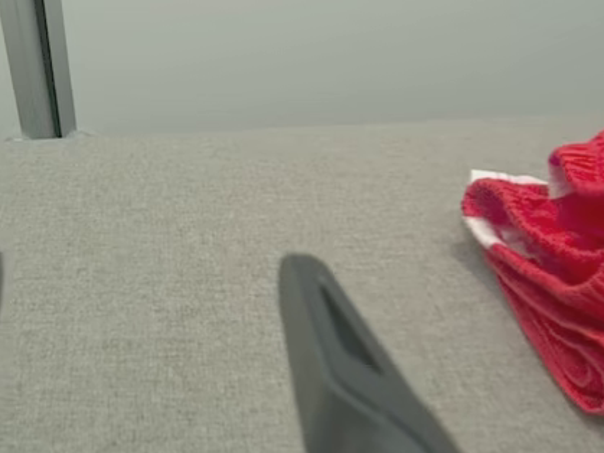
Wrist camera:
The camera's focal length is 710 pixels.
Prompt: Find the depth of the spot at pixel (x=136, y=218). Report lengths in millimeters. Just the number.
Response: 355

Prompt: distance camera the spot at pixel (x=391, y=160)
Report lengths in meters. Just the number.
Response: 0.436

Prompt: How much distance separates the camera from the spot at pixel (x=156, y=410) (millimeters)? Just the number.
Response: 245

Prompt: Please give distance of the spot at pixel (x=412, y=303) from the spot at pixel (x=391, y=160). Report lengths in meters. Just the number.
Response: 0.147

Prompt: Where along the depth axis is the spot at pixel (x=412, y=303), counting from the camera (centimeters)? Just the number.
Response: 30.7

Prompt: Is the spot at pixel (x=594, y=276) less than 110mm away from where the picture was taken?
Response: No

